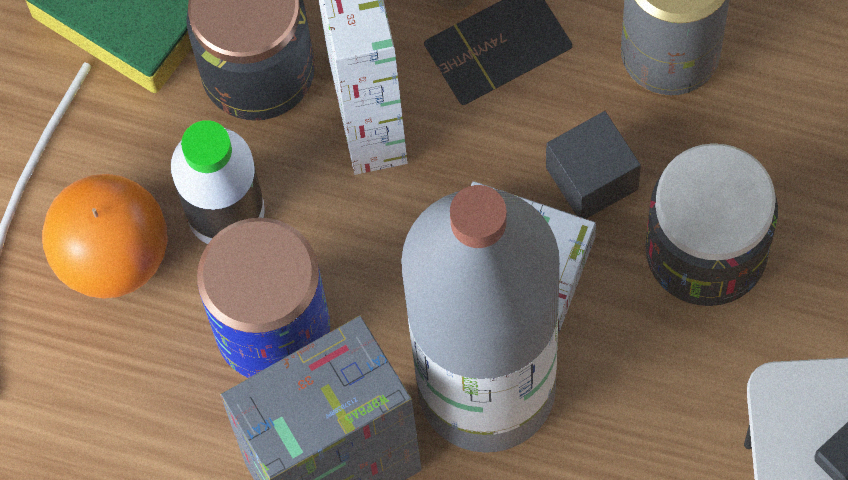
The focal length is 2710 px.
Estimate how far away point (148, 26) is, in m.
1.78
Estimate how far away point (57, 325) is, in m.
1.75
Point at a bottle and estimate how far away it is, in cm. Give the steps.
Position in the image: (483, 317)
Edge pixels: (408, 319), (557, 319)
Apparent size = 557 - 408 = 149 px
Real size ≈ 8.5 cm
Distance = focal length · real size / apparent size = 2710 · 8.5 / 149 = 154.6 cm
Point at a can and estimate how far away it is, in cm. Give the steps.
Position in the image: (261, 293)
Edge pixels: (206, 312), (319, 273)
Apparent size = √((319 - 206)² + (312 - 273)²) = 120 px
Real size ≈ 7.2 cm
Distance = focal length · real size / apparent size = 2710 · 7.2 / 120 = 162.6 cm
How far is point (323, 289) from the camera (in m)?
1.69
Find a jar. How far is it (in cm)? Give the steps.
Position in the image: (711, 224)
Edge pixels: (649, 209), (772, 239)
Apparent size = √((772 - 649)² + (239 - 209)²) = 127 px
Real size ≈ 7.8 cm
Distance = focal length · real size / apparent size = 2710 · 7.8 / 127 = 166.4 cm
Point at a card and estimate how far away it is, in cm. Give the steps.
Position in the image: (496, 46)
Edge pixels: (442, 73), (553, 15)
Apparent size = √((553 - 442)² + (73 - 15)²) = 125 px
Real size ≈ 8.5 cm
Distance = focal length · real size / apparent size = 2710 · 8.5 / 125 = 184.3 cm
